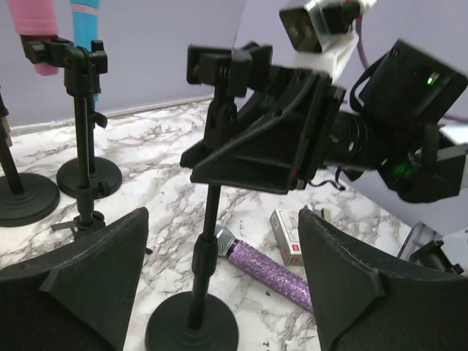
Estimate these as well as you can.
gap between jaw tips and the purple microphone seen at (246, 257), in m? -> 0.336 m
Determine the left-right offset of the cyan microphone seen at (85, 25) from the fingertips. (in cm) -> Left by 22.2 cm
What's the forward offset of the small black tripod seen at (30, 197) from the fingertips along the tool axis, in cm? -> 19.1 cm
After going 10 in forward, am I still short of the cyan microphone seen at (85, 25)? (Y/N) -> Y
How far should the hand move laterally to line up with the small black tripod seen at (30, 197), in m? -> Left by 0.326 m
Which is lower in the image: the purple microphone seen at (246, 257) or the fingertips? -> The purple microphone seen at (246, 257)
